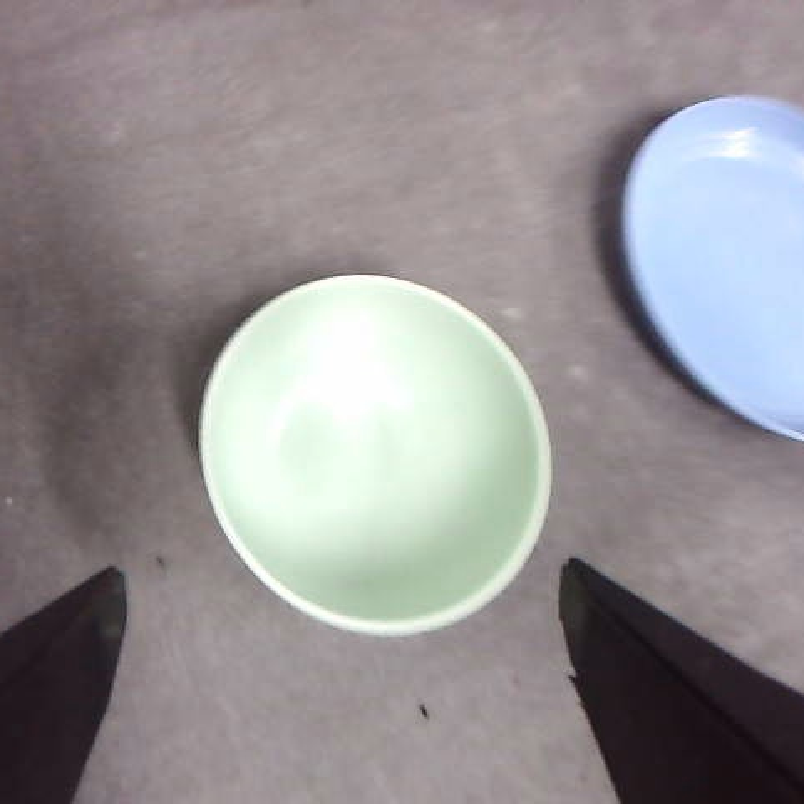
Q1. For this frame, decide whether the end effector is aligned with the green bowl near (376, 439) to within 34 millimetres. Answer in JSON.
A1. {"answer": false}

Q2. Left/right offset of the blue plate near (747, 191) with respect to the end effector in mm? Answer in JSON. Use signs: + is right.
A2. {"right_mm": 229}

Q3. Teleop check — nudging the hand 500 millimetres forward, would it still be short of the blue plate? Answer in JSON.
A3. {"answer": false}

Q4. With 300 millimetres more along my pointing direction, would I still be short of the green bowl? Answer in JSON.
A4. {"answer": false}

